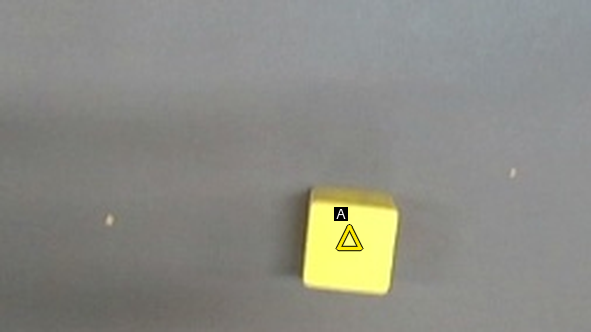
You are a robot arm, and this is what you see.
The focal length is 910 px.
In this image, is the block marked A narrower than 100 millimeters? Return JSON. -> {"value": true}
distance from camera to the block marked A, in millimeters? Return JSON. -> {"value_mm": 514}
